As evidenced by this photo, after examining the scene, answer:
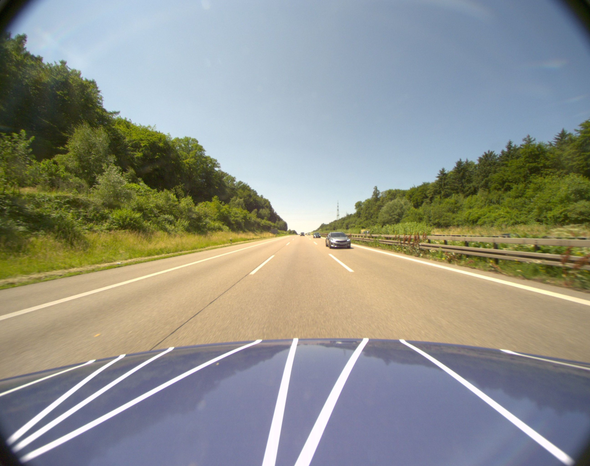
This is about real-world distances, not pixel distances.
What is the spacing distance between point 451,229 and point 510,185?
19.1 meters

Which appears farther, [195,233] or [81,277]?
[195,233]

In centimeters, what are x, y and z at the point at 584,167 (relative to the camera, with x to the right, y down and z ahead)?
(5304, -1248, 3816)

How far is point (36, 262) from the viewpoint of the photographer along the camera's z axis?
29.5 feet

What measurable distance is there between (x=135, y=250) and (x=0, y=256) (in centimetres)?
639

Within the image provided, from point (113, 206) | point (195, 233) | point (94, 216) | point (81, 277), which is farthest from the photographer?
point (195, 233)

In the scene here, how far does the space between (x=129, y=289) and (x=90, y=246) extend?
34.9ft

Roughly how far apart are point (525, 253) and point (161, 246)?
871 inches

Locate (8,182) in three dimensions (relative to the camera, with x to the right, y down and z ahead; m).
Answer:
(-16.53, -3.05, 11.92)

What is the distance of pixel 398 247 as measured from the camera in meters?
14.4

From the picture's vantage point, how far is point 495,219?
37.8 m

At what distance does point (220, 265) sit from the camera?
10959mm

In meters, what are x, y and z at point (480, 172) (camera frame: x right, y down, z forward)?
(59.85, -20.48, 67.18)

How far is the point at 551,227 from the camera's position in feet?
99.8

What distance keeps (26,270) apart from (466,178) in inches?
3881

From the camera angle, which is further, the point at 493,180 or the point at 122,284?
the point at 493,180

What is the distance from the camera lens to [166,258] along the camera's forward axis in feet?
46.3

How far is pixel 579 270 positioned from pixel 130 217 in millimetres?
25088

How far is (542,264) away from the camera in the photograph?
5.79 m

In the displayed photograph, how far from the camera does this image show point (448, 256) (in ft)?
28.8

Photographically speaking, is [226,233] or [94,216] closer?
[94,216]

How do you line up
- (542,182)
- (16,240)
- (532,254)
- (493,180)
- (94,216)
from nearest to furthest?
(532,254) → (16,240) → (94,216) → (542,182) → (493,180)

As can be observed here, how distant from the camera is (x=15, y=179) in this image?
1186 cm
